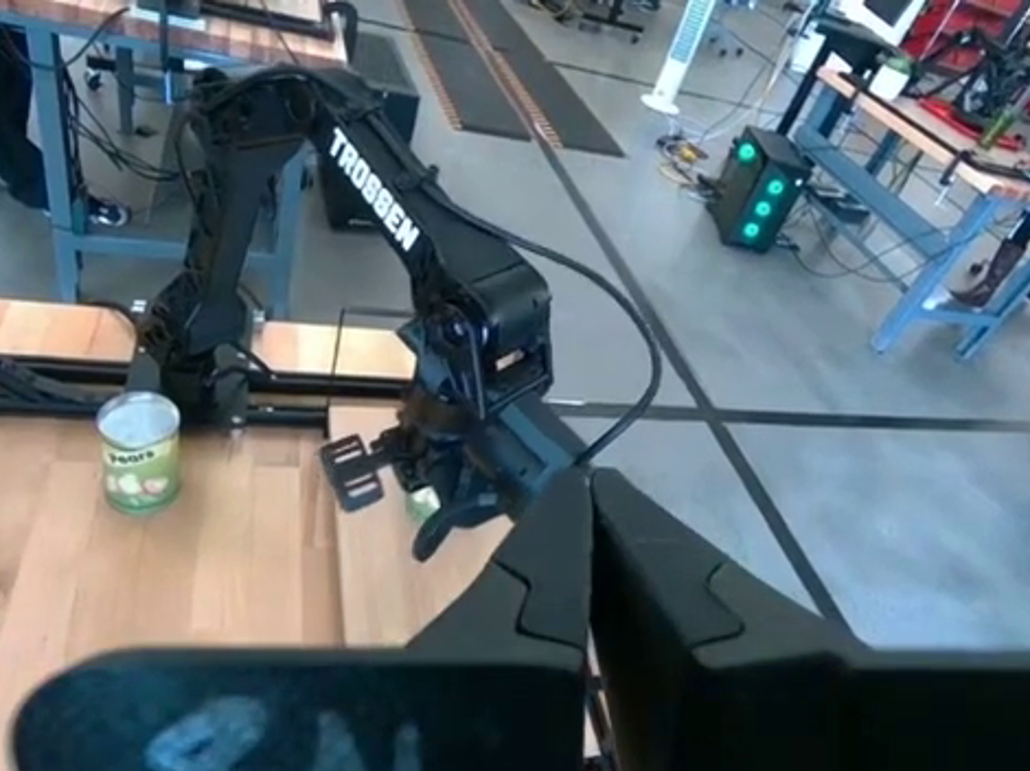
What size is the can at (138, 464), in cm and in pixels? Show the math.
Real span ≈ 11.7 cm
Endpoints: (138, 393), (138, 513)
Span in pixels = 513 - 393 = 120 px
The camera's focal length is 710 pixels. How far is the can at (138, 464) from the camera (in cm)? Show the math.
Depth = focal length * real span / span in pixels = 710 * 11.7 / 120 = 69.2 cm
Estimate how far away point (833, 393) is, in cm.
295.2
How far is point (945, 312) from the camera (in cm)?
337.5
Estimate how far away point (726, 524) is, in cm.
216.7
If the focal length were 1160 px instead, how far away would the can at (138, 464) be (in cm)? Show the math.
Depth = focal length * real span / span in pixels = 1160 * 11.7 / 120 = 113.1 cm
